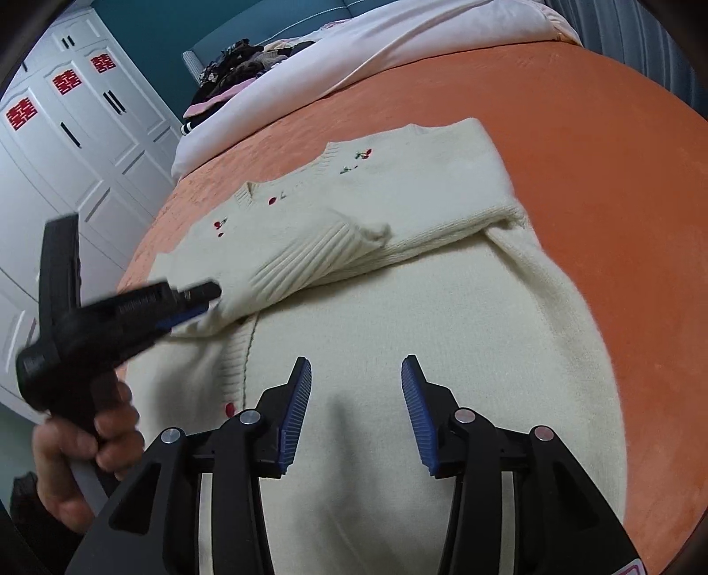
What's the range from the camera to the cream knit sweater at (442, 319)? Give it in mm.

about 150 mm

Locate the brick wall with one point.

I can't find the brick wall in this picture.

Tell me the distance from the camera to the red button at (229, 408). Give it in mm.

about 176 mm

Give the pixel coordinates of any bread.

I'd need a view that shows the bread, and this one doesn't.

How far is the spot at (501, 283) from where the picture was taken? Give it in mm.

about 144 mm

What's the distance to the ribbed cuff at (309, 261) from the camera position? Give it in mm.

about 194 mm

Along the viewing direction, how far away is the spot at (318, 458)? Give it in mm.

about 135 mm

